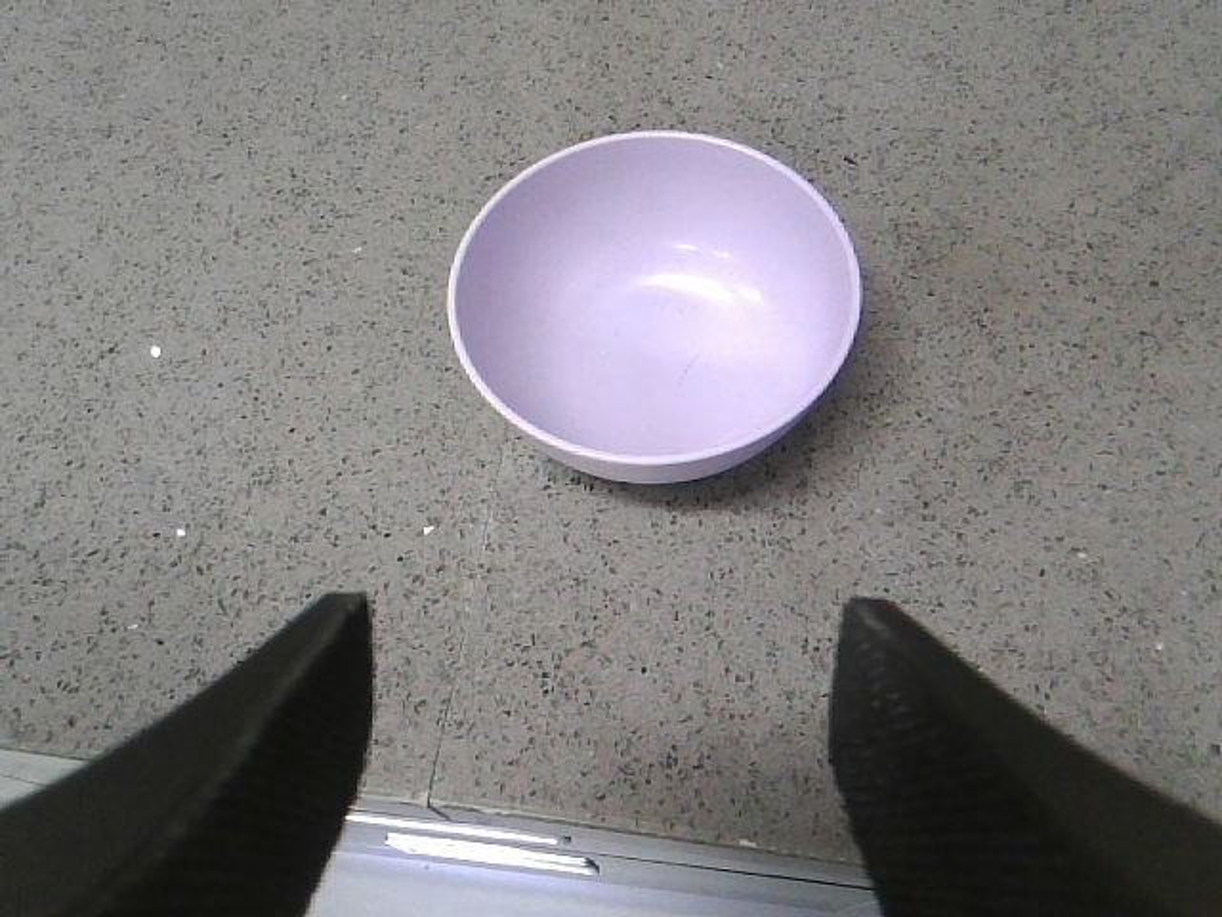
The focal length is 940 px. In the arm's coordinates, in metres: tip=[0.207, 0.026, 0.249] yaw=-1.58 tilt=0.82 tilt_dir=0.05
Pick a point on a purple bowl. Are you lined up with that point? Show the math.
Purple bowl: pixel (655, 291)
Where the gripper would land if lowered vertically: (628, 797)
Offset right in the image ≈ 0.011 m
Offset up in the image ≈ 0.179 m
Image right, in the arm's axes = (cos(yaw), sin(yaw)) = (cos(-1.58), sin(-1.58)) = (-0.009, -1.000)
Image up, in the arm's axes = (-sin(yaw), cos(yaw)) = (1.000, -0.009)
Move = offset right × image right + offset up × image up = 0.011 × (-0.009, -1.000) + 0.179 × (1.000, -0.009) = (0.179, -0.013) m
Goal = tip + move = (0.207, 0.026) + (0.179, -0.013) = (0.386, 0.013) m
Distance to move = √(0.179² + (-0.013)²) = 0.179 m
Lined up (within 0.02 m)? 0.179 ≥ 0.02, so no
